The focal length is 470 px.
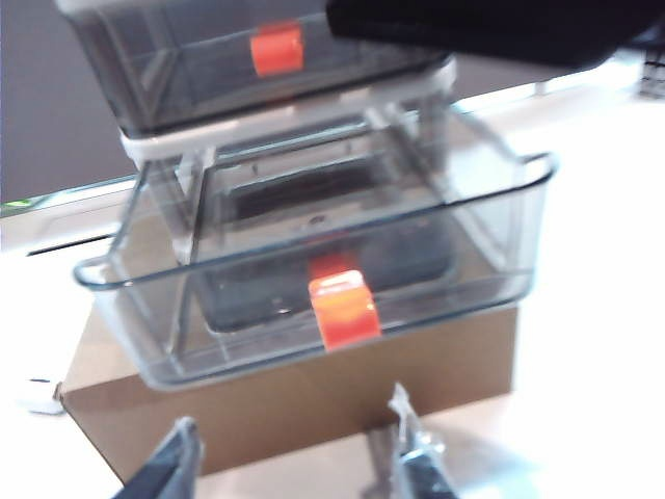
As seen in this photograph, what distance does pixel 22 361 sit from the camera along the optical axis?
0.41 meters

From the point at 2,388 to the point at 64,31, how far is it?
38.4 centimetres

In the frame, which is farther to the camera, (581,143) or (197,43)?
(581,143)

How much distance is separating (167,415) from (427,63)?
8.22 inches

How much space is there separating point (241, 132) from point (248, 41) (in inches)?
1.21

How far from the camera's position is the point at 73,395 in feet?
0.76

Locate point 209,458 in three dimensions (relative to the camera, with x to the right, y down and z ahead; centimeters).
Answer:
(-7.5, 11.8, 27.0)

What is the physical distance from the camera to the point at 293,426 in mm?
265

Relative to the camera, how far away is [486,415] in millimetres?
290

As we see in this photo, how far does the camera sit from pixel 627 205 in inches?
17.74

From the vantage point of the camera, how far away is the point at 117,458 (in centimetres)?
25.7

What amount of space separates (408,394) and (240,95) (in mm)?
184

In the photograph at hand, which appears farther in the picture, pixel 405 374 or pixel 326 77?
pixel 405 374

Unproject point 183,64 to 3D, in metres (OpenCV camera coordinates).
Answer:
(-0.055, -0.064, 0.164)

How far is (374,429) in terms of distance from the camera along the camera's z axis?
28.9cm

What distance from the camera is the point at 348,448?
286mm

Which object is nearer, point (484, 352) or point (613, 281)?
point (484, 352)
